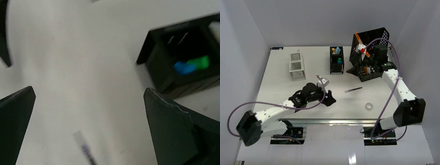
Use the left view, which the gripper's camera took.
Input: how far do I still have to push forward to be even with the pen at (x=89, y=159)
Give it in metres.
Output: 0.018 m.
